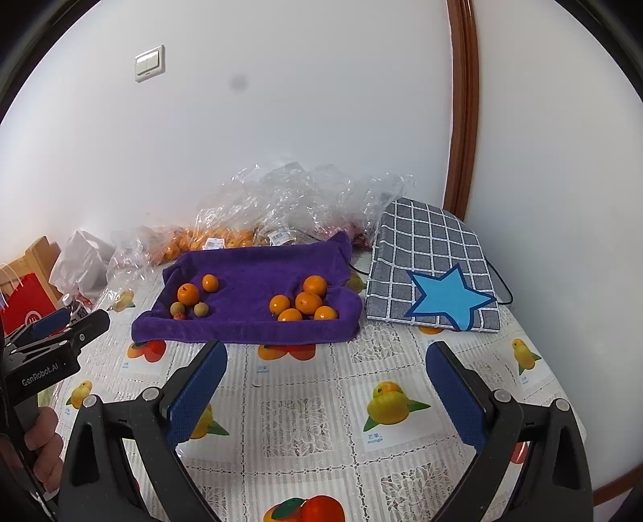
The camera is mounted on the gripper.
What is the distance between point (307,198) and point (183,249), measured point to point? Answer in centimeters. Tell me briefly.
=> Best guess: 33.5cm.
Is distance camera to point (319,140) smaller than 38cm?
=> No
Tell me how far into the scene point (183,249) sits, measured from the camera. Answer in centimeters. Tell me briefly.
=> Estimated at 55.0cm.
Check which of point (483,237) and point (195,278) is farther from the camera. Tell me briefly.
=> Point (483,237) is the farther one.
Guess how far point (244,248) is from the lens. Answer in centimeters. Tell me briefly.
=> Looks like 49.4cm.
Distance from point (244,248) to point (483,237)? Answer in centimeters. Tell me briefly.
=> They're about 59.7cm apart.
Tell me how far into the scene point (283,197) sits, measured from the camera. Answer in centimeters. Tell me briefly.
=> Depth: 54.5cm.
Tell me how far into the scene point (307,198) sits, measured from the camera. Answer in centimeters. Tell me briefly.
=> 53.8cm or so.
